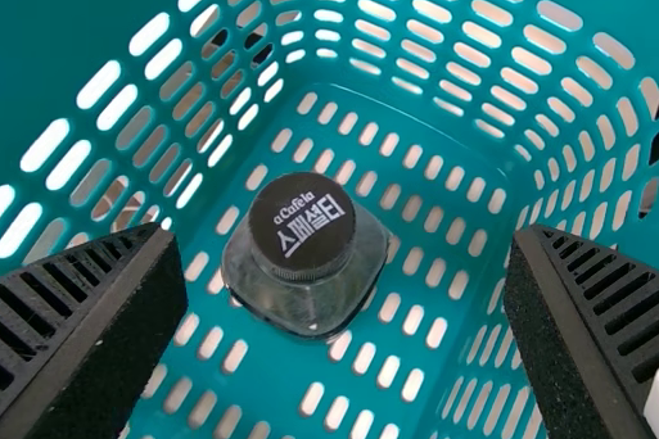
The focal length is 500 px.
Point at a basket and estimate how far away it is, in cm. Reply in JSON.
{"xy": [495, 72], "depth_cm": 31.9}
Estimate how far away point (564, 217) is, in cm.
28.4
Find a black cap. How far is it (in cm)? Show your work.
Pixel: (299, 217)
Edge pixels: (301, 172), (301, 281)
Span in the image = 281 - 172 = 109 px
True span ≈ 4.0 cm
Distance from the camera = focal length × true span / span in the image = 500 × 4.0 / 109 = 18.3 cm
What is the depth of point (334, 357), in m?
0.32
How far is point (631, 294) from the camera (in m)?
0.09
